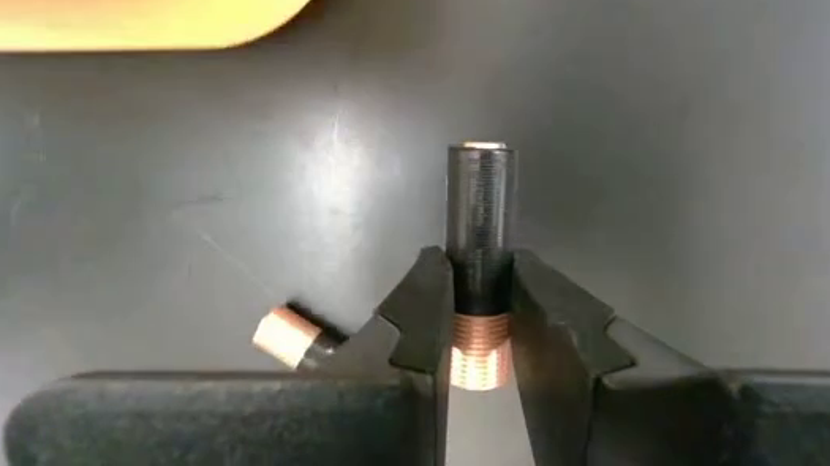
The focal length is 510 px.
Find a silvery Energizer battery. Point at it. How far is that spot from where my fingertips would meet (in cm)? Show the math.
Where the fingertips would meet: pixel (477, 275), depth ≈ 11.0 cm
Silvery Energizer battery: pixel (479, 160), depth ≈ 9.3 cm
Ahead = object depth - fingertip depth = 9.3 - 11.0 = -1.7 cm
Right of the fingertips ≈ -0.1 cm
Down from the fingertips ≈ -2.4 cm
Total distance = sqrt(ahead^2 + right^2 + down^2) = sqrt((-1.7)^2 + (-0.1)^2 + (-2.4)^2) = 2.9 cm
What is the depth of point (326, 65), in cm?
16.5
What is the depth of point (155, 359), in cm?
17.6
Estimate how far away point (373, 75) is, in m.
0.163
